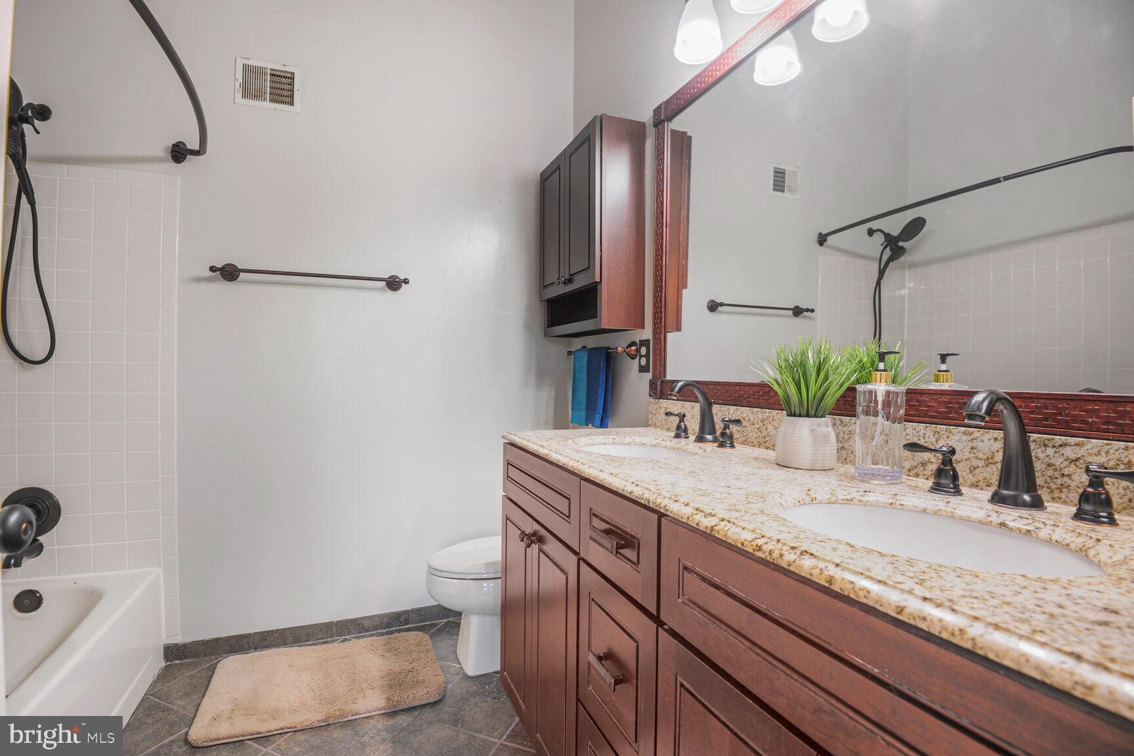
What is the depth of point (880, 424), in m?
0.84
